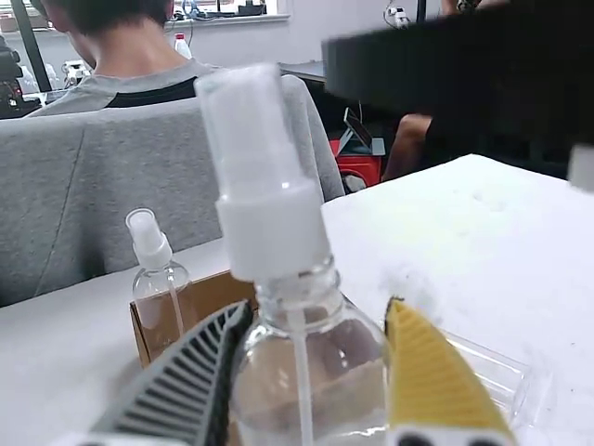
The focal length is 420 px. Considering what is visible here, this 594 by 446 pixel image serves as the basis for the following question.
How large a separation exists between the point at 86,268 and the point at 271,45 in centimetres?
241.2

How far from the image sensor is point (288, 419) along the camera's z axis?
0.316 ft

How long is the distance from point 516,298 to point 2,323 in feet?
1.756

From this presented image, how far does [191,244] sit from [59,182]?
170mm

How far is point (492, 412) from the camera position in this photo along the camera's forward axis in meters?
0.079

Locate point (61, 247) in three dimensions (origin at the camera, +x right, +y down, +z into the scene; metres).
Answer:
(-0.268, 0.024, 0.479)

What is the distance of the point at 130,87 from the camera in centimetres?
53.4

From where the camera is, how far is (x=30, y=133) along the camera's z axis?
42.6 cm

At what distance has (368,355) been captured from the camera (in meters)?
0.099

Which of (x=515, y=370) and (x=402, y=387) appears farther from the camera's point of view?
(x=515, y=370)

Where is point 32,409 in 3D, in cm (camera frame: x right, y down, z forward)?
(-21.9, 15.1, 34.6)

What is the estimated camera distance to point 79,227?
47.7cm

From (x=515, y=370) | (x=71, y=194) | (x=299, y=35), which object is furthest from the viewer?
(x=299, y=35)

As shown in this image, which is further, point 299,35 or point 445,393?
point 299,35

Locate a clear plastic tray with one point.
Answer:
[492,367]

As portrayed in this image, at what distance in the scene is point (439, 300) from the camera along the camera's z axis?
416 mm

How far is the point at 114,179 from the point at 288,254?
439mm

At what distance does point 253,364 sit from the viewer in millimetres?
100
